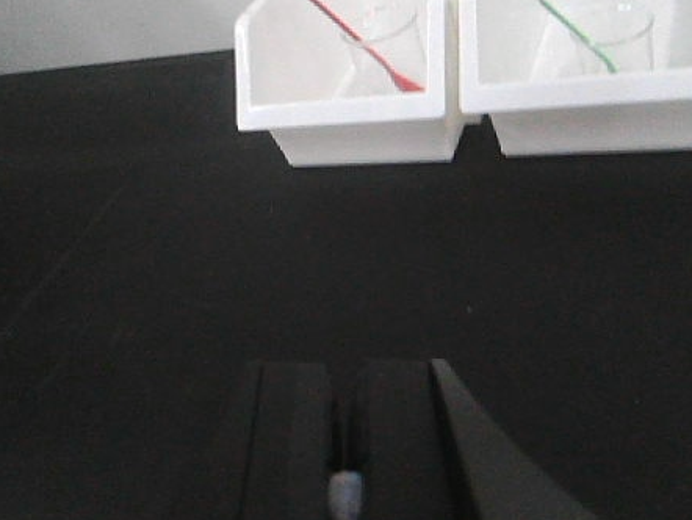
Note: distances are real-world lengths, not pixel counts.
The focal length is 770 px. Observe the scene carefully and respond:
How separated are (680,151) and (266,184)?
272 millimetres

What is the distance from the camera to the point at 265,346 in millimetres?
430

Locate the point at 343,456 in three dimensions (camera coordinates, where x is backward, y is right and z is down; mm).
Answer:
(-96, 0, 24)

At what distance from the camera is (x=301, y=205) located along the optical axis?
0.52m

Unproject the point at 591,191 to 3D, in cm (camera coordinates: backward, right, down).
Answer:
(-44.3, 14.0, -3.9)

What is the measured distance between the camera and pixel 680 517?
29.6 cm

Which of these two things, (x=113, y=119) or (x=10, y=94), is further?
(x=10, y=94)

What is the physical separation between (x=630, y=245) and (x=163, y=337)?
0.27m

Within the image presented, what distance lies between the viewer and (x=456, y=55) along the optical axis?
0.46 meters

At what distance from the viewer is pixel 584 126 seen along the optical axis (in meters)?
0.45

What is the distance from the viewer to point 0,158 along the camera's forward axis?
2.355 feet

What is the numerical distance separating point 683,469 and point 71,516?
0.912 ft

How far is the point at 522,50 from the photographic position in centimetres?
50.7

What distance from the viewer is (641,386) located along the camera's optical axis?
343 millimetres

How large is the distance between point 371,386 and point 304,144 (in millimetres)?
441

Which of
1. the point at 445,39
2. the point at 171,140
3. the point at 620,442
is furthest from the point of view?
the point at 171,140

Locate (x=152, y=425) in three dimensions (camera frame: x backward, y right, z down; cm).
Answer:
(-41.3, -10.1, 8.7)

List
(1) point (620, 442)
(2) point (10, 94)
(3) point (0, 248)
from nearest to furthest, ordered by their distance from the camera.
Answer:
1. (1) point (620, 442)
2. (3) point (0, 248)
3. (2) point (10, 94)

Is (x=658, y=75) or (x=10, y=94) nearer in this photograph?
(x=658, y=75)

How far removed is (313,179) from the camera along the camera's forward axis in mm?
539

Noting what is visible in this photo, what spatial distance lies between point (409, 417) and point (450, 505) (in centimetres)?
1.5

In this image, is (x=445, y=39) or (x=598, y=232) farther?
(x=445, y=39)

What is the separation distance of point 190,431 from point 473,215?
201mm
